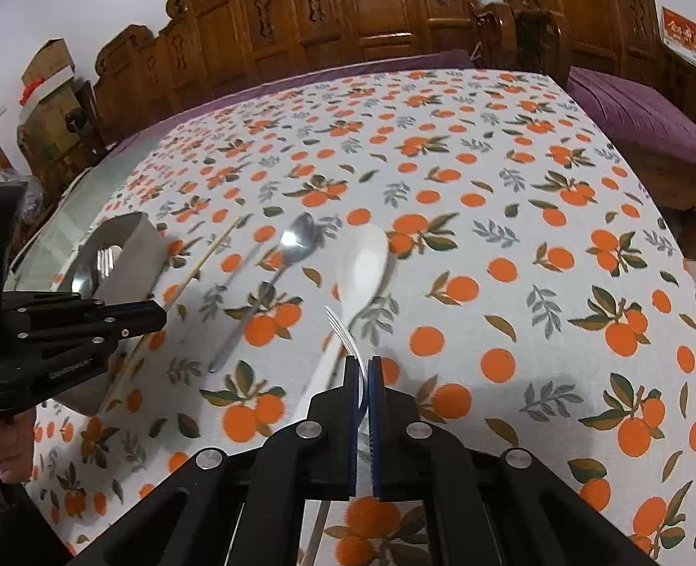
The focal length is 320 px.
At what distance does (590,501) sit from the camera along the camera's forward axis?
0.100 meters

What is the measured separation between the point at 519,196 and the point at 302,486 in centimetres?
26.9

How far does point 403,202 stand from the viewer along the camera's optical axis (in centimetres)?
26.7

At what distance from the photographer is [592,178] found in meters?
0.237

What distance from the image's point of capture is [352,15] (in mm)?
883

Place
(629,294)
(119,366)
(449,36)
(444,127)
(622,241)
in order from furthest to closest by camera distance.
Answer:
1. (449,36)
2. (444,127)
3. (119,366)
4. (622,241)
5. (629,294)

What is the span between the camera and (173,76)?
1.165 metres

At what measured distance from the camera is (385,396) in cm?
9.5

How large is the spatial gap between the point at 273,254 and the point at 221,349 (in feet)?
0.298

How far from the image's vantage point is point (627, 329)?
0.488ft

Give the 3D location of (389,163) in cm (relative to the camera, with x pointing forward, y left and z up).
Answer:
(30.9, -4.1, 12.3)

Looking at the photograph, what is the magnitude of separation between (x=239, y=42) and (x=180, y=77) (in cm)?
37.9

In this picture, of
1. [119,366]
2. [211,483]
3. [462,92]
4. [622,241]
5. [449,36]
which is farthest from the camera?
[449,36]

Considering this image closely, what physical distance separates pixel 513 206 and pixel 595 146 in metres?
0.186

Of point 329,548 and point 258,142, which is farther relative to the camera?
point 258,142

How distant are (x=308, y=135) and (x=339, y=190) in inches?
6.16

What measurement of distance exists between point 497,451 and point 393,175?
0.251 metres

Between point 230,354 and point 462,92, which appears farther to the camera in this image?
point 462,92

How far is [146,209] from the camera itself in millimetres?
402

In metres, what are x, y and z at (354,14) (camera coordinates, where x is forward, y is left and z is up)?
(0.878, -0.011, 1.001)

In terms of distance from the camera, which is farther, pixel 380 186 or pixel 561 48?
pixel 561 48

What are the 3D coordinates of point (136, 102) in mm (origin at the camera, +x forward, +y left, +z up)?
(1282, 1194, 1010)

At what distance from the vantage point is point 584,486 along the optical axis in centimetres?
10.7
